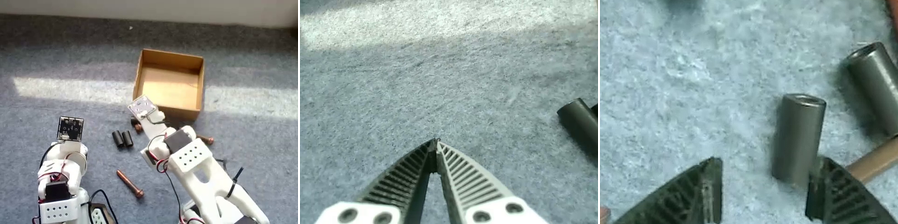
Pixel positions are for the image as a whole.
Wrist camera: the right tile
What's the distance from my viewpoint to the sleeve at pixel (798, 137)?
Depth: 16.2 cm.
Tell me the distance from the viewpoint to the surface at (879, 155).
Roughly 16.3 cm from the viewpoint.
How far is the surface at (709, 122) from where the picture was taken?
I'd say 17.7 cm.
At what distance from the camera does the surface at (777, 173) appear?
Roughly 16.9 cm.
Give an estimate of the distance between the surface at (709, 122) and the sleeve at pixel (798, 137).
Just about 4.0 cm.
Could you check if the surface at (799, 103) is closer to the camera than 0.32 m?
yes
